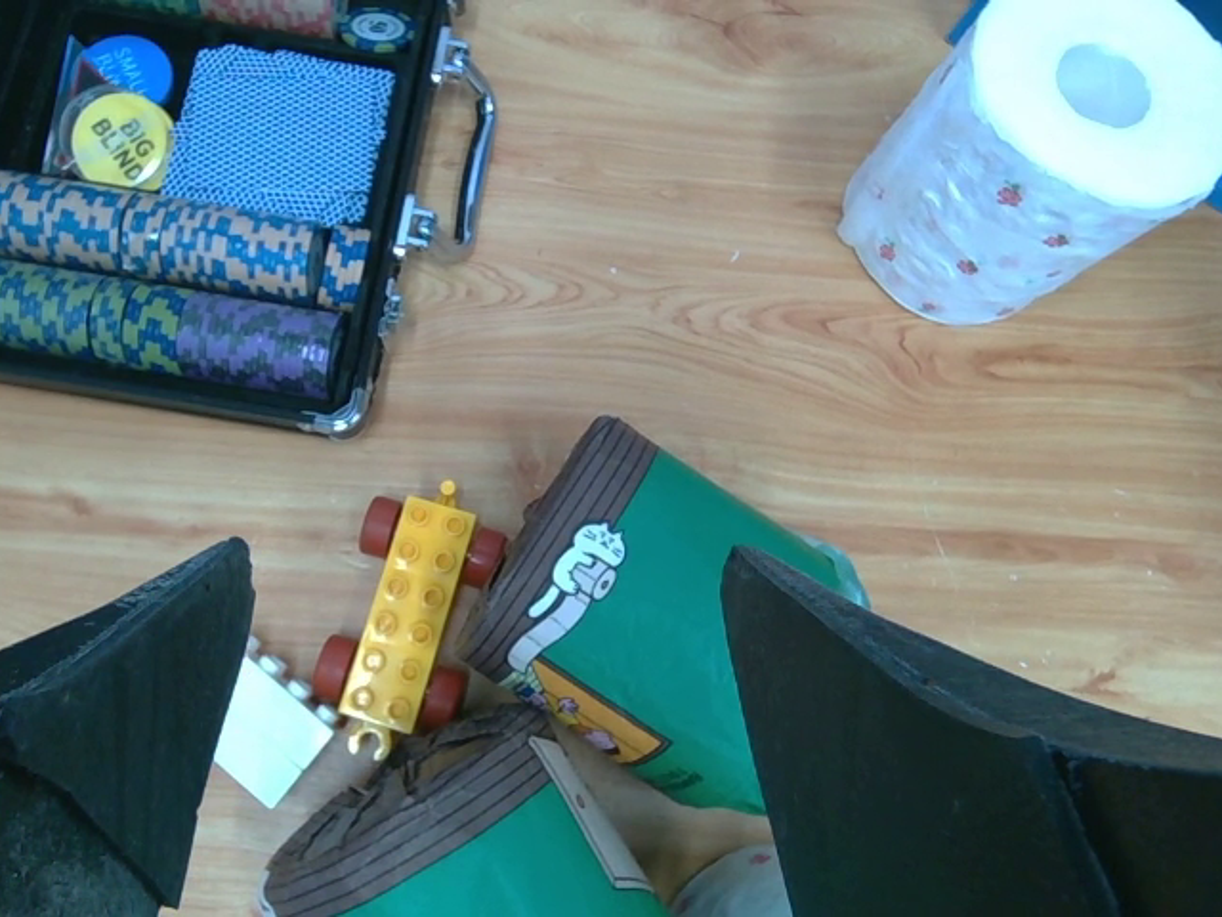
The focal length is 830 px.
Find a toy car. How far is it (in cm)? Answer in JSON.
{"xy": [415, 612], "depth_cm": 34.9}
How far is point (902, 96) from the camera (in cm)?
45.5
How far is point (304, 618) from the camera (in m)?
0.37
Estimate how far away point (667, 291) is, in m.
0.42
